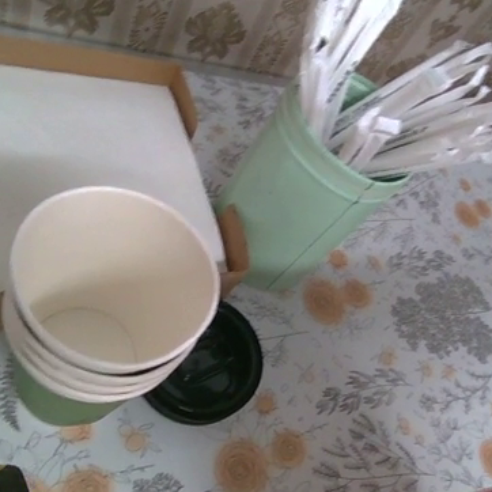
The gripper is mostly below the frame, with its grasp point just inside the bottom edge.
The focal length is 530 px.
What is the distance between the camera and the round black lid seen at (204, 369)? No need to be exact.
377 millimeters.
Exercise: find the lateral displacement from the fingertips to the round black lid seen at (204, 369). No need to be exact.
54 millimeters left.
